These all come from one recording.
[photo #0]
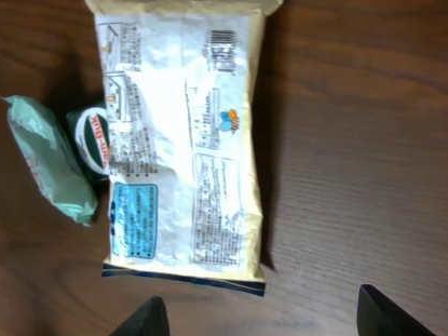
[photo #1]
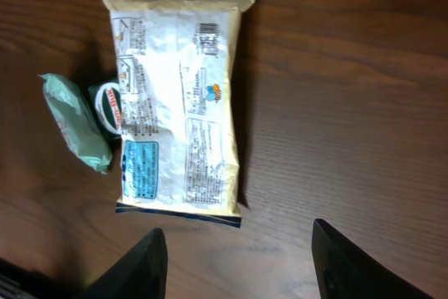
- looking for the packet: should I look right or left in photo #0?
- Left
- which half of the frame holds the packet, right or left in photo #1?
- Left
